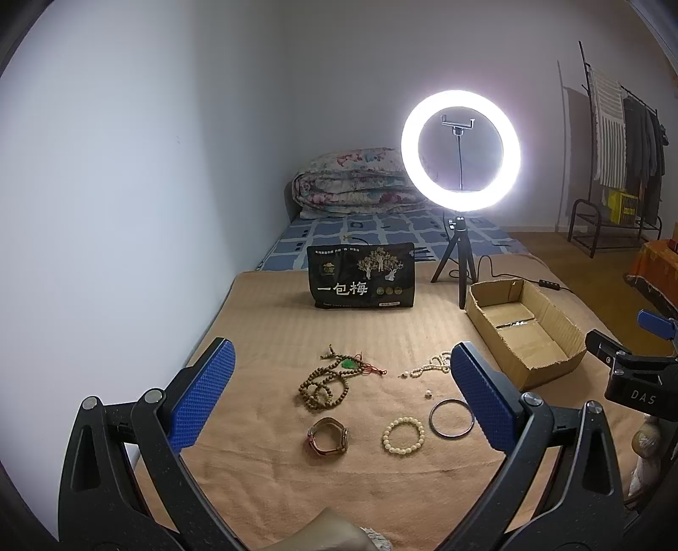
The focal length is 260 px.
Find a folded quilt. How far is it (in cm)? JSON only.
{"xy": [355, 182], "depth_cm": 125.1}
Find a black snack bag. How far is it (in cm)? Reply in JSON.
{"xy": [362, 276], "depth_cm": 57.4}
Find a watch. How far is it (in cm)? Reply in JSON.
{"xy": [327, 437], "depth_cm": 31.5}
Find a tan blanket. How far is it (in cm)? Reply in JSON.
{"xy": [262, 329], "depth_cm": 54.6}
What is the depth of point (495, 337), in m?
0.382
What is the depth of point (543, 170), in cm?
153.3
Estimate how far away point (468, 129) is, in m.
0.419
